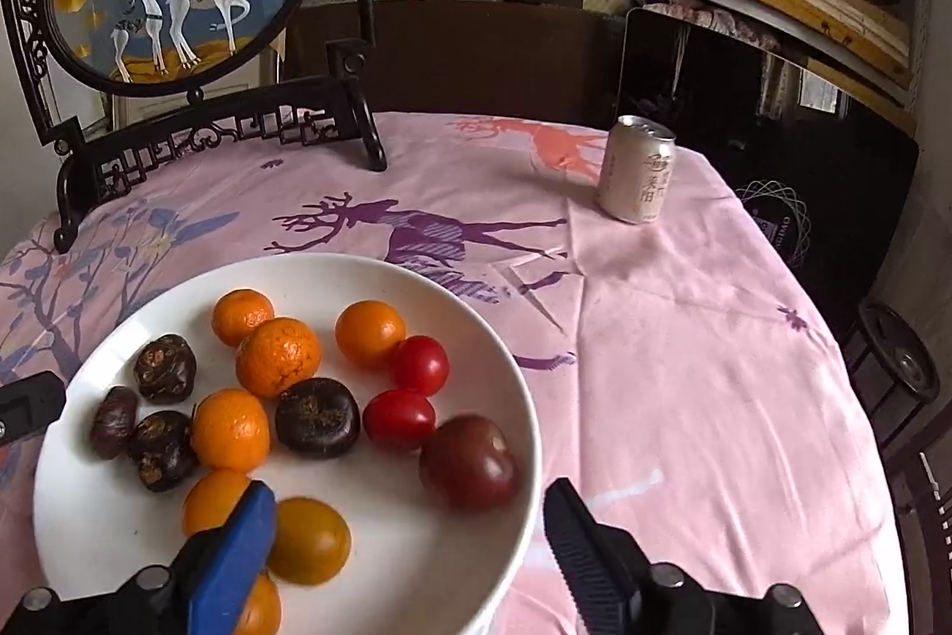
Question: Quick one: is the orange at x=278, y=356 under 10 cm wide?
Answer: Yes.

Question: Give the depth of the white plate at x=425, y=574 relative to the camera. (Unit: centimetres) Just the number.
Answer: 17.2

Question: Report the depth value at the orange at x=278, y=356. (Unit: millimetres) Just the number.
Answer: 207

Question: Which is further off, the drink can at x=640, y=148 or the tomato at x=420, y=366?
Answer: drink can

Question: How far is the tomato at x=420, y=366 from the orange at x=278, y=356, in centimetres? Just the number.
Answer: 6.8

